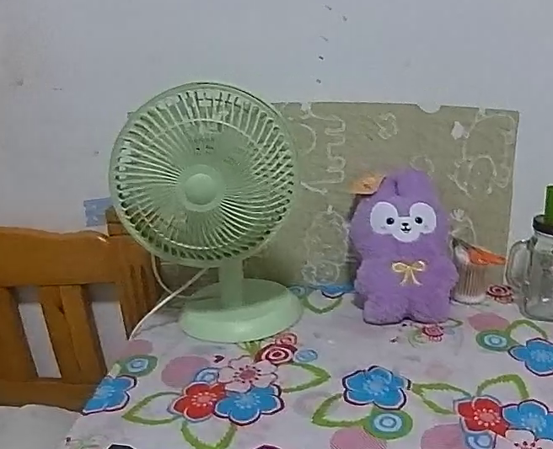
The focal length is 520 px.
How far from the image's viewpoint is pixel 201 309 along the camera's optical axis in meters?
0.710

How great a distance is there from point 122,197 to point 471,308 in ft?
1.634

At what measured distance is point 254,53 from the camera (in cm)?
74.0

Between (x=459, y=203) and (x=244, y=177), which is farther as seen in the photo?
(x=459, y=203)

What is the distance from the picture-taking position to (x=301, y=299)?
2.540 feet

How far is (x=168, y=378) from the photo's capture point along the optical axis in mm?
581

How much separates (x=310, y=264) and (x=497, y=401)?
397 mm

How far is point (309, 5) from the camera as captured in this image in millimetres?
713

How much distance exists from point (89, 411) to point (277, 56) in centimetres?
53.6

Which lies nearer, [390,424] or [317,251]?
[390,424]

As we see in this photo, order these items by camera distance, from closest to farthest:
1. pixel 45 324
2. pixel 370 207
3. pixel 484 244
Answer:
1. pixel 370 207
2. pixel 484 244
3. pixel 45 324

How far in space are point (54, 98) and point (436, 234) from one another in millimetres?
634

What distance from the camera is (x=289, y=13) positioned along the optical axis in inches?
28.30

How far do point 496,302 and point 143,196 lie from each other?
1.705 feet

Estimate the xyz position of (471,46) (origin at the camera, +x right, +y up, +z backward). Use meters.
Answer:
(0.277, 0.273, -0.703)

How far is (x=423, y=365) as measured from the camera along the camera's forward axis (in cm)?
57.3

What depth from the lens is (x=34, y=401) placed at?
91.0 cm

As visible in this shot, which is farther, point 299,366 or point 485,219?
point 485,219

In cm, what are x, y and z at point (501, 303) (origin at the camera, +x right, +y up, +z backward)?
(33.4, -11.4, -71.7)

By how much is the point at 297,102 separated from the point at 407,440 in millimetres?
502

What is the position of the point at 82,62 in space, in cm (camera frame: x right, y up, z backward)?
(-31.4, 26.3, -76.4)

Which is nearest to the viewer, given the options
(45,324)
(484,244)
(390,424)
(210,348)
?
(390,424)

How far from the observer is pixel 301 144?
773 mm
